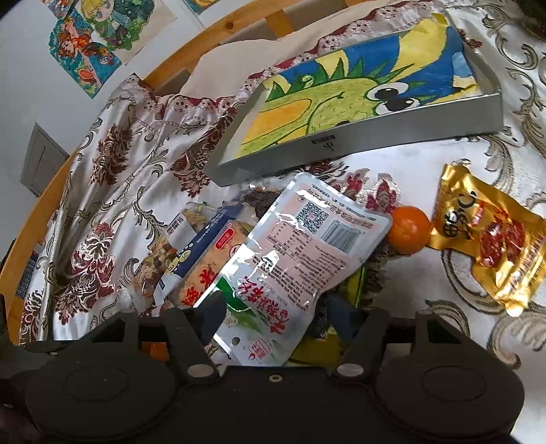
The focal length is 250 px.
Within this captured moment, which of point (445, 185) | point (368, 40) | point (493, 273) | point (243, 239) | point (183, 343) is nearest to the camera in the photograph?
point (183, 343)

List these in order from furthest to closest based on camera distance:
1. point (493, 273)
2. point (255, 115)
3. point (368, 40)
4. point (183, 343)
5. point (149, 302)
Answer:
point (255, 115), point (368, 40), point (149, 302), point (493, 273), point (183, 343)

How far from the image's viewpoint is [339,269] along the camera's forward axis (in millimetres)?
161

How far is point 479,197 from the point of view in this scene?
123mm

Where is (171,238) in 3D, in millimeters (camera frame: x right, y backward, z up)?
(-117, -270, -3)

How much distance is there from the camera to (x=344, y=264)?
0.526 ft

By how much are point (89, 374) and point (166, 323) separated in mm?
38

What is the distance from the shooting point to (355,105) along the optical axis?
0.848 ft

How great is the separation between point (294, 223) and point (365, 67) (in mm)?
278

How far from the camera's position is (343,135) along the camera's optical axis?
7.81 inches

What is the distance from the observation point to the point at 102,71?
1.893 ft

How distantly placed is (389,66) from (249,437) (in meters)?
0.389

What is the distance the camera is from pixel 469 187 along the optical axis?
0.426 feet

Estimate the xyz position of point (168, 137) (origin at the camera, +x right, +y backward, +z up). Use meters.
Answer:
(-0.206, -0.434, 0.189)

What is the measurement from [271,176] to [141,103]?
19.50 inches

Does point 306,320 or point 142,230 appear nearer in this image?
point 306,320

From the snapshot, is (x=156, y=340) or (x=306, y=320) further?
(x=306, y=320)

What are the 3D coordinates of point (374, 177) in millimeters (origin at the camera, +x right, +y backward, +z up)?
(74, -181, 44)

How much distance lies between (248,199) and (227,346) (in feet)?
0.449

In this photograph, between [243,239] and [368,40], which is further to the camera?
[368,40]

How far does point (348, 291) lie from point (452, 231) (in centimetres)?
8.1

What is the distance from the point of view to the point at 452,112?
0.139 m

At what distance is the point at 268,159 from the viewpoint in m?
0.255
